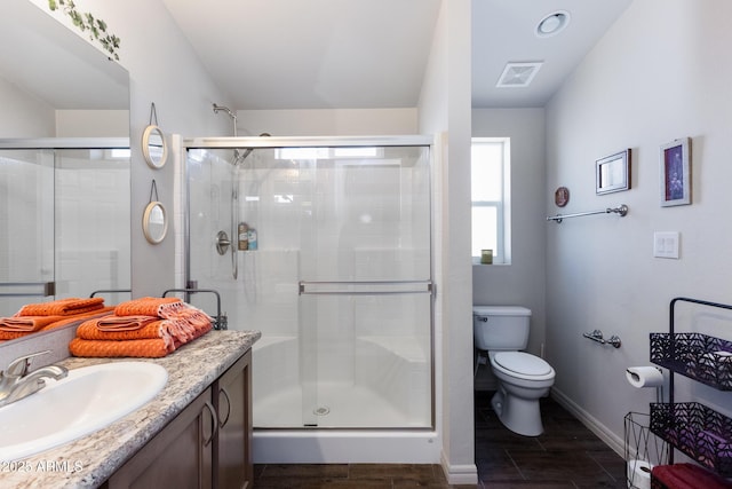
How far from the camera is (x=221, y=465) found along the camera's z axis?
1076mm

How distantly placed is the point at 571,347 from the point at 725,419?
1008 millimetres

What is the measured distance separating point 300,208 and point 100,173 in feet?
3.36

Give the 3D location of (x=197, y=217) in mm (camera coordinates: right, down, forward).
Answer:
(-1056, -172, 1896)

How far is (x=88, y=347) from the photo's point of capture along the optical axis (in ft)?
3.33

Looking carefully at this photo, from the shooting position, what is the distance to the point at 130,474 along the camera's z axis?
637 mm

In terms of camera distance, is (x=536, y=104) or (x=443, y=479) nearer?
(x=443, y=479)

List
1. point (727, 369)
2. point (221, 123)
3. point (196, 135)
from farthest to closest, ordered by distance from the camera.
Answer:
point (221, 123)
point (196, 135)
point (727, 369)

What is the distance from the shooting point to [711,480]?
45.8 inches

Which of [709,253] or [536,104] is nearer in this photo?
[709,253]

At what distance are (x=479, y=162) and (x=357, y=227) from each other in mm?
1363

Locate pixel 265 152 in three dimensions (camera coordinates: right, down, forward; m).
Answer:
(-0.63, -0.58, 1.91)

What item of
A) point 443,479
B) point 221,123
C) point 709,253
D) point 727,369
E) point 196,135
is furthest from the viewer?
point 221,123

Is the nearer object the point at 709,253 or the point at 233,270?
the point at 709,253

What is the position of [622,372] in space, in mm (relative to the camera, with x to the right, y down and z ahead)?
(1472, 734, 1735)

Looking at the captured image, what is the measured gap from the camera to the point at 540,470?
1.63 m

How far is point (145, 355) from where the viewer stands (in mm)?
1004

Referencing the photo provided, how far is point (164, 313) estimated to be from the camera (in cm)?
112

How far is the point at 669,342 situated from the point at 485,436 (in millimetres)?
1152

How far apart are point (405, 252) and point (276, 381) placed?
1.21m

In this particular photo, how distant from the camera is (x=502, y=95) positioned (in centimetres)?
234

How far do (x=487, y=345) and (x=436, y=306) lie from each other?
0.86 metres

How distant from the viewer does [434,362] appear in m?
1.75
